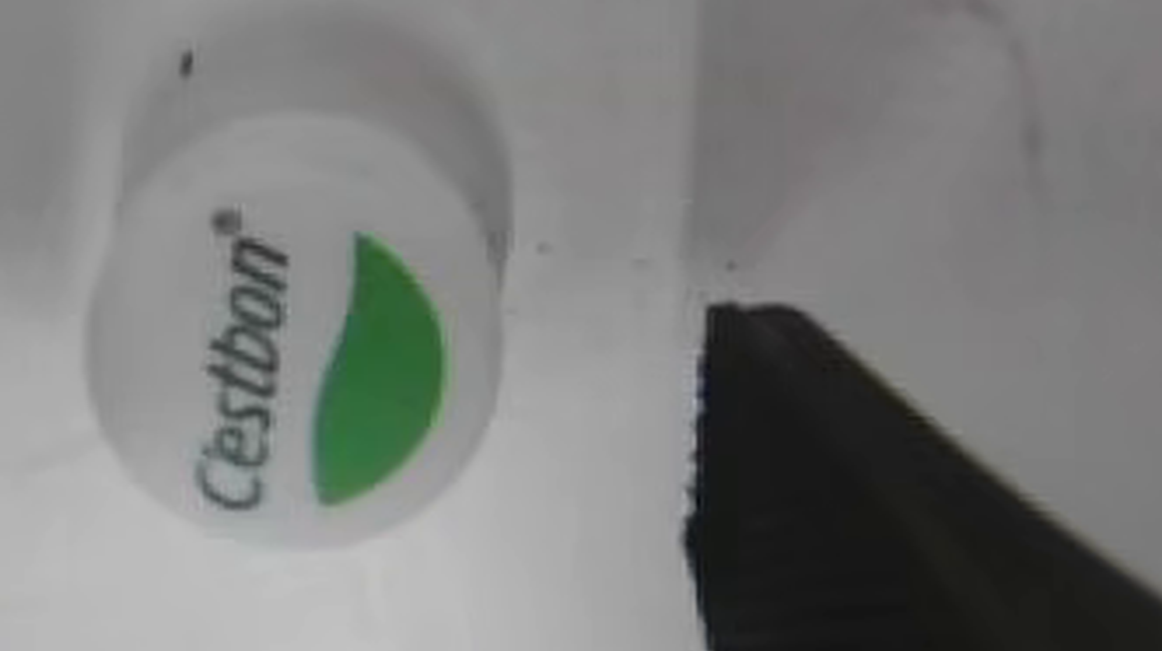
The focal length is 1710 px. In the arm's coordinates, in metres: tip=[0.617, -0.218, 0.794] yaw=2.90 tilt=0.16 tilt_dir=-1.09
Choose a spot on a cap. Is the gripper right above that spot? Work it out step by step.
Cap: at (295, 309)
Going straight down, the gripper lands at: (343, 410)
Offset right in the picture: about -0.004 m
Offset up in the picture: about 0.007 m
Picture right, in the arm's axes = (cos(yaw), sin(yaw)) = (cos(2.90), sin(2.90)) = (-0.971, 0.239)
Picture up, in the arm's axes = (-sin(yaw), cos(yaw)) = (-0.239, -0.971)
Move = offset right * picture right + offset up * picture up = -0.004 * (-0.971, 0.239) + 0.007 * (-0.239, -0.971) = (0.002, -0.008) m
Goal = tip + move = (0.617, -0.218) + (0.002, -0.008) = (0.619, -0.226) m
Length of the move = sqrt(0.002^2 + (-0.008)^2) = 0.008 m
Lined up (within 0.02 m)? 0.008 < 0.02, so yes
